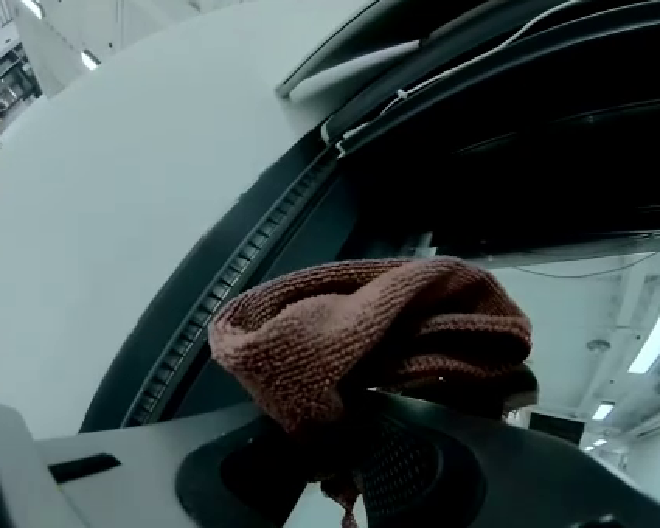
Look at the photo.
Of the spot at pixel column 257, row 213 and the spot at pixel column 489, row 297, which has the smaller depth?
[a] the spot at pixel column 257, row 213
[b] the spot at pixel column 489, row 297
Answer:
b
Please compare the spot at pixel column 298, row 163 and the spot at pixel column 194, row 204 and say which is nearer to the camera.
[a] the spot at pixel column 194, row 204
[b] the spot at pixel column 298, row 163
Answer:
a
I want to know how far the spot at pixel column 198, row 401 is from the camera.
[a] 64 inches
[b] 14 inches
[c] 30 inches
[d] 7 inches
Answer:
d
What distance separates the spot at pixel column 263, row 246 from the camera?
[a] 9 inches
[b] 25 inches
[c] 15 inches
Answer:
a
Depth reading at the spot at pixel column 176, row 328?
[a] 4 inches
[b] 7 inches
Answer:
b
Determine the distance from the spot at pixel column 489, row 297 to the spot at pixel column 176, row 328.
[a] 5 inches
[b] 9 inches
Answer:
b
